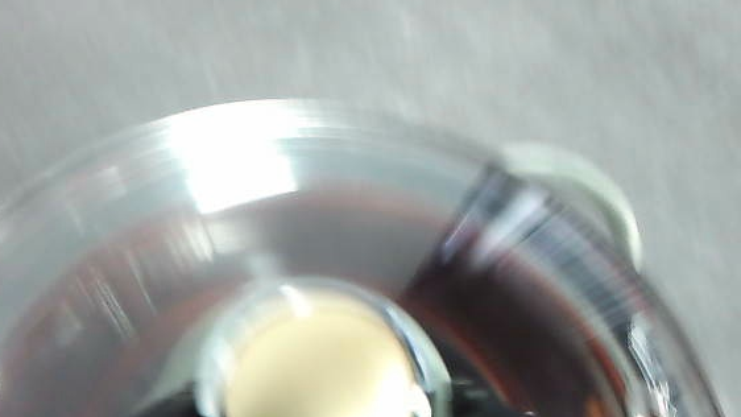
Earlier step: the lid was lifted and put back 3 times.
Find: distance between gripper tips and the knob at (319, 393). 0.010 m.
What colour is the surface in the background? Grey
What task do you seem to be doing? Possibly handling a pot's lid
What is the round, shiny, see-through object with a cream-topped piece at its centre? It looks like a glass pot lid.
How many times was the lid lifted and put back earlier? It was lifted and put back 3 times.
